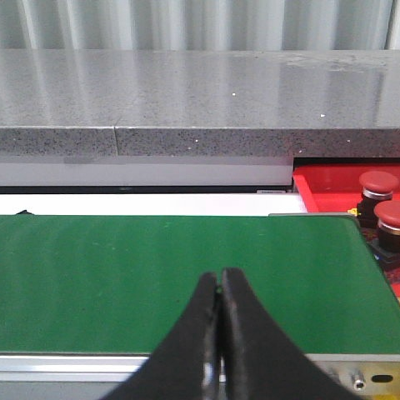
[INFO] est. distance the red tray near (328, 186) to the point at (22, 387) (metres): 0.41
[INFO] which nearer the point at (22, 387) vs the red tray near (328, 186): point at (22, 387)
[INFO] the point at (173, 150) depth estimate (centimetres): 51
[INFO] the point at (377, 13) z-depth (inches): 37
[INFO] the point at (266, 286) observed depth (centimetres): 28
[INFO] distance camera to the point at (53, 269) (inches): 12
